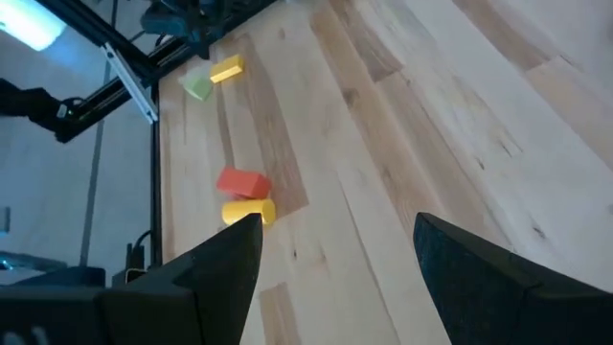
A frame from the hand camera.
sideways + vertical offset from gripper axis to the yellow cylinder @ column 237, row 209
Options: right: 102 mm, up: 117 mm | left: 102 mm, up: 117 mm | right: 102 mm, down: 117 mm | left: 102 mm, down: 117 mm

left: 102 mm, down: 117 mm

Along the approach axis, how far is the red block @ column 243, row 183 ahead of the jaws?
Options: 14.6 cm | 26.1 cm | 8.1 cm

26.1 cm

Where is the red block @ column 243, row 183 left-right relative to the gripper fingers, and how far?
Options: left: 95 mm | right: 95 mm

left: 95 mm

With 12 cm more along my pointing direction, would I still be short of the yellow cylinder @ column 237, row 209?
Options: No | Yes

Yes

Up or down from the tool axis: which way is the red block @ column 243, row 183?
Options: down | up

down

